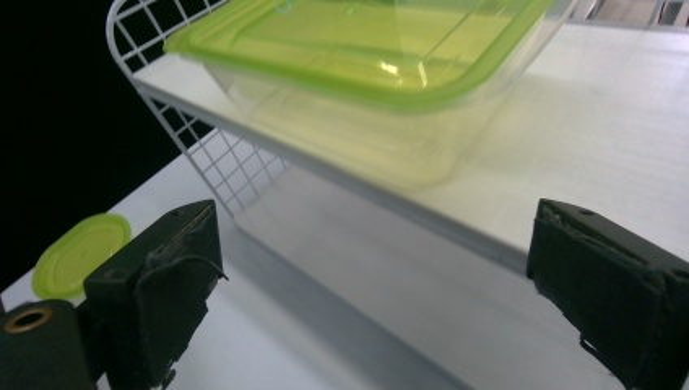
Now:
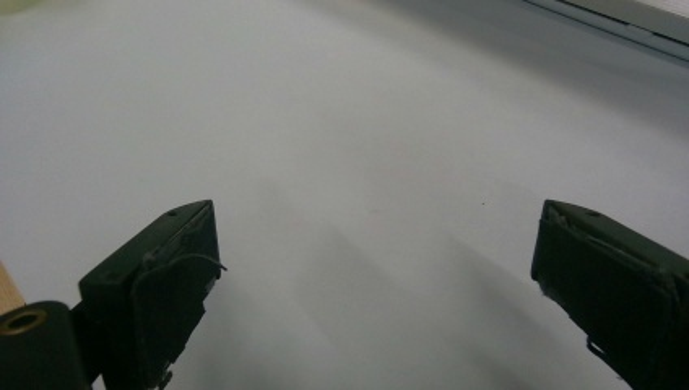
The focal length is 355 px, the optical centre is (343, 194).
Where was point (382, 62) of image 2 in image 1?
out of view
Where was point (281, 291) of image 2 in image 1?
out of view
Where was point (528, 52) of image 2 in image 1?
out of view
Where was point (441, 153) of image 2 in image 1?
out of view
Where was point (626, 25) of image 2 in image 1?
out of view
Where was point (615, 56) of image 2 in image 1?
out of view
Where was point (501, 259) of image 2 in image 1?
out of view
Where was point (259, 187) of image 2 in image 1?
out of view
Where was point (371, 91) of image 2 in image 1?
out of view
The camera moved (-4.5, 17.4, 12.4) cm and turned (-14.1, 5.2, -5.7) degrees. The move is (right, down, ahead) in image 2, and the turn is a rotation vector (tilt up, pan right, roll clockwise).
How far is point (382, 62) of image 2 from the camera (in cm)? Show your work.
Same point in image 1: out of view, so can't triangulate
Estimated depth ≈ 16.9 cm
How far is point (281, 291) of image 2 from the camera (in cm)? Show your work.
Same point in image 1: out of view, so can't triangulate
Estimated depth ≈ 12.5 cm
